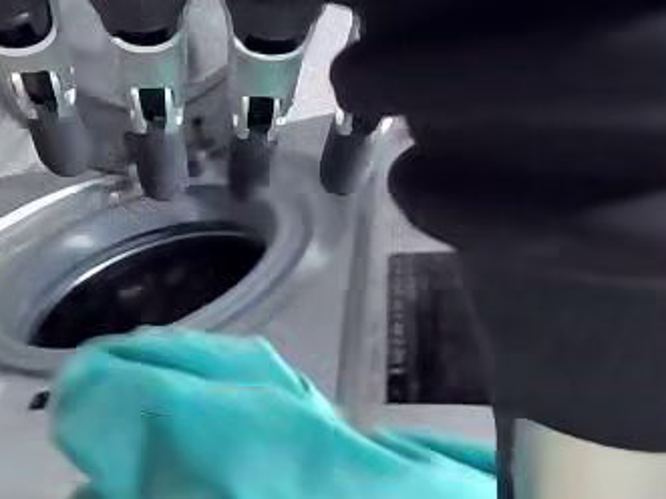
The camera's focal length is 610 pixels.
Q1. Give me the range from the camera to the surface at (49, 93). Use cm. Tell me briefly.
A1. It's about 14.4 centimeters away.

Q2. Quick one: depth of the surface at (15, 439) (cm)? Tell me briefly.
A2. 36.7 centimeters from the camera.

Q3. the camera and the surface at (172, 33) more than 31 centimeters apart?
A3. no

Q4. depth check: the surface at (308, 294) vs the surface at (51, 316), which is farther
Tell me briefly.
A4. I think the surface at (51, 316).

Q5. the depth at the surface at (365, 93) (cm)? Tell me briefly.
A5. The surface at (365, 93) sits about 7.0 centimeters away.

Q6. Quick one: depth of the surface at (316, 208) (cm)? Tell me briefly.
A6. About 52.8 centimeters.

